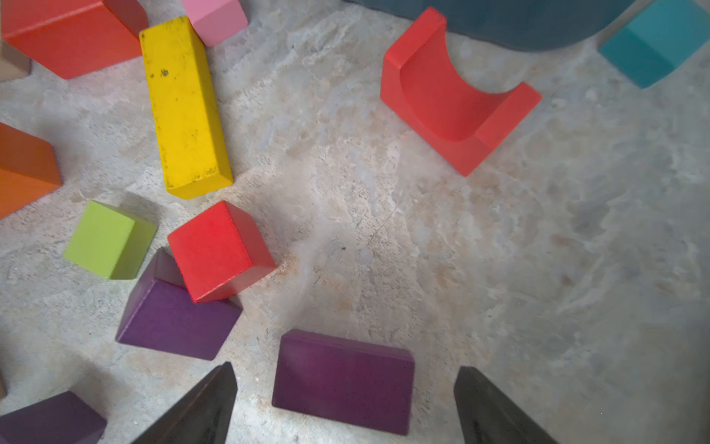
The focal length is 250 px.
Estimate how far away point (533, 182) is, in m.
0.123
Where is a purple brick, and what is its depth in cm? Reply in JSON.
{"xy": [60, 420], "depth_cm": 11.9}
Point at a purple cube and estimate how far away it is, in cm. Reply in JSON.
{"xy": [341, 380], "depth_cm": 10.1}
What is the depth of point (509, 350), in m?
0.115
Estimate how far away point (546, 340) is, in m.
0.114
